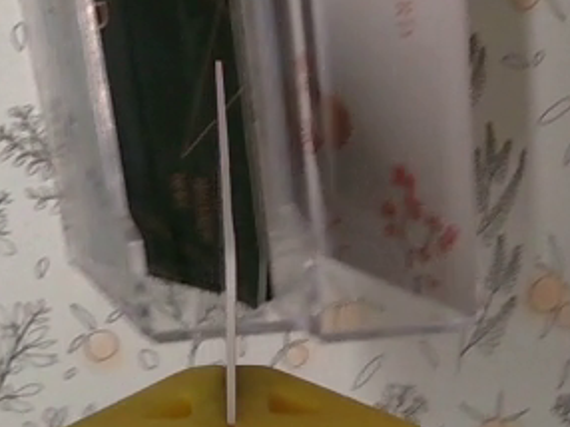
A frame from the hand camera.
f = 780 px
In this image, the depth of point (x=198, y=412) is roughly 82 millimeters.
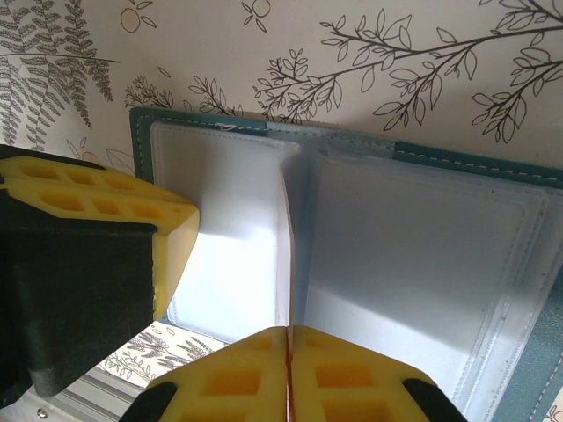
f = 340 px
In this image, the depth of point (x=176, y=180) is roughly 137 millimeters.
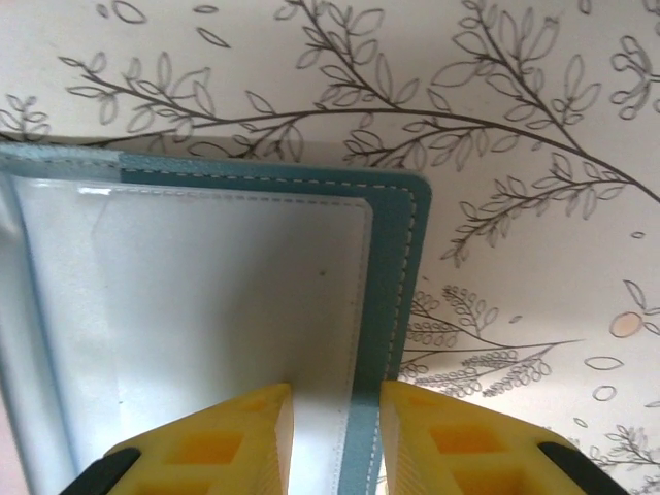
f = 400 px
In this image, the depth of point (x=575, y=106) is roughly 81 millimeters.
